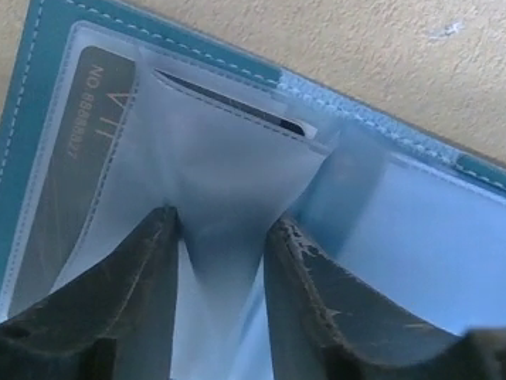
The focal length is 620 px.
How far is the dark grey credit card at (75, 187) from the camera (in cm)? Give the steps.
Real size ≈ 1.3 cm
Edge pixels: (46, 178), (95, 194)
Size in the image = √((95 − 46)² + (194 − 178)²) = 52 px
Distance from the camera = focal length × real size / size in the image = 620 × 1.3 / 52 = 15.5 cm
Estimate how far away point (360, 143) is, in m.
0.140
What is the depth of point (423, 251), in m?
0.146
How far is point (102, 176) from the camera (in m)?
0.155
